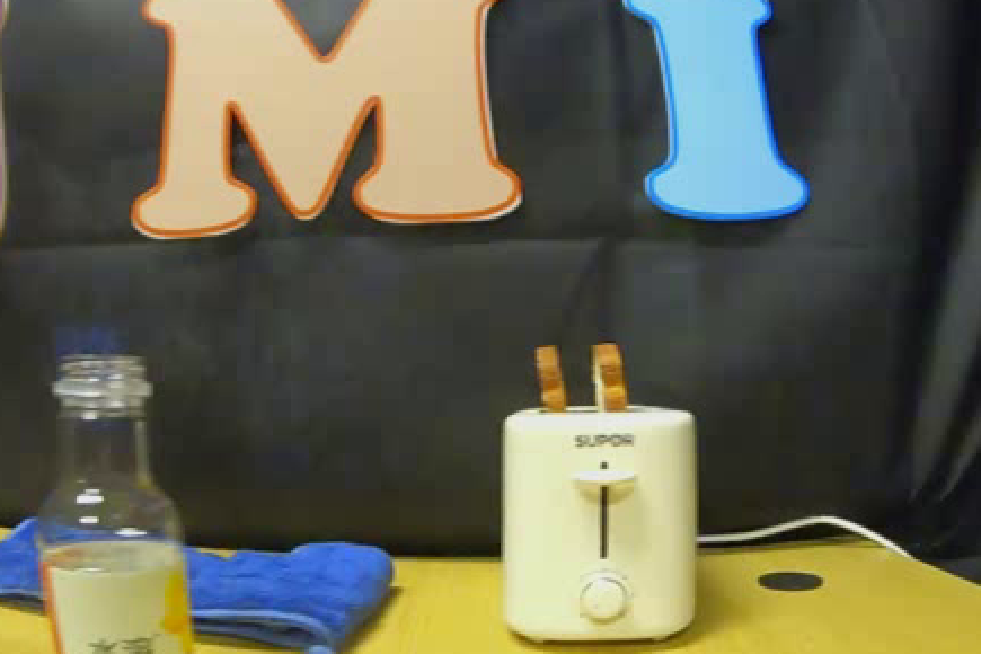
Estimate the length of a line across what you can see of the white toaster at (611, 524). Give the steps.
Physical span ≈ 12.2 cm
Edge pixels: (504, 524), (695, 524)
Span in the image = 695 - 504 = 191 px
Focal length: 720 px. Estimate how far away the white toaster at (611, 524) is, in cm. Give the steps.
Depth = focal length · physical span / span in the image = 720 · 12.2 / 191 = 46.0 cm
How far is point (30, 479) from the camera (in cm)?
71.9
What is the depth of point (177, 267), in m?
0.665
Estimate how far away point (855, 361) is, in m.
0.632
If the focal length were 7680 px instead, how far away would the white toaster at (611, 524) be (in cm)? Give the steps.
Depth = focal length · physical span / span in the image = 7680 · 12.2 / 191 = 490.6 cm
